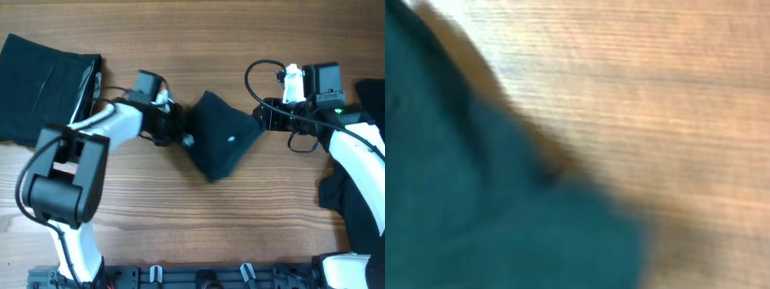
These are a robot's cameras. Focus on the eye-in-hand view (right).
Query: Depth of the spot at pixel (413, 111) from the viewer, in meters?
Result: Approximately 0.222 m.
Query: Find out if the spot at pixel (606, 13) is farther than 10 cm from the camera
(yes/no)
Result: yes
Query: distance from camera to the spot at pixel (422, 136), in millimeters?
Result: Looks like 220 mm.
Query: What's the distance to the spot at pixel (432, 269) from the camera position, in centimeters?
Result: Roughly 21.5 cm.
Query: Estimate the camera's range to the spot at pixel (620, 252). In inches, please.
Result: I'd say 8.0 in.
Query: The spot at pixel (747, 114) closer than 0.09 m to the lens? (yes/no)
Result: no
